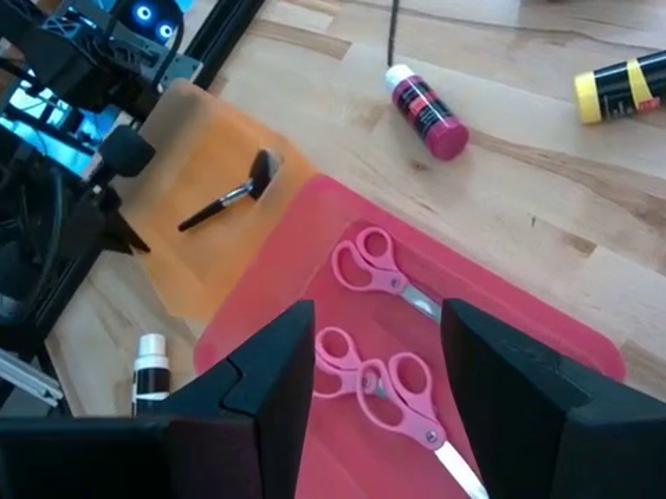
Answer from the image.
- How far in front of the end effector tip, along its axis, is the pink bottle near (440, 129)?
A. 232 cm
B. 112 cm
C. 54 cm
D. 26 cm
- D. 26 cm
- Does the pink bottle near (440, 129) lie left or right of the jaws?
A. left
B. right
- B. right
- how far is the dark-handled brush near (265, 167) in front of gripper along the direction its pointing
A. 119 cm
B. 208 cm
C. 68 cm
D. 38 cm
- D. 38 cm
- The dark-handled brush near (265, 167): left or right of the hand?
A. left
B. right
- A. left
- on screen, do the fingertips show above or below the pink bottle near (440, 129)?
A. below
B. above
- A. below
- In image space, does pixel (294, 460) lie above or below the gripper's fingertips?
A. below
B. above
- A. below
